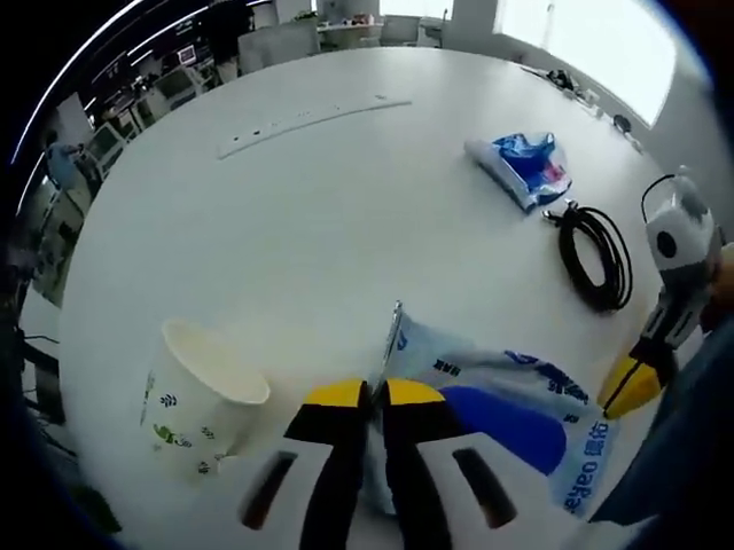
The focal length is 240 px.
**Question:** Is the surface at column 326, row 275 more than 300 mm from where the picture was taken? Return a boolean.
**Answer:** false

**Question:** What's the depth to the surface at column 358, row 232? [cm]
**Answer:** The depth is 18.4 cm.

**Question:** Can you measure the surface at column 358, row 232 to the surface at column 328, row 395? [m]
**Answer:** I get 0.124 m.

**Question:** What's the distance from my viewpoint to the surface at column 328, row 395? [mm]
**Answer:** I'd estimate 94 mm.

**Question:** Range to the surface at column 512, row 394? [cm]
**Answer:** 11.6 cm.

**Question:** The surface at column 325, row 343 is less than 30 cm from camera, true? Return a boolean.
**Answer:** true

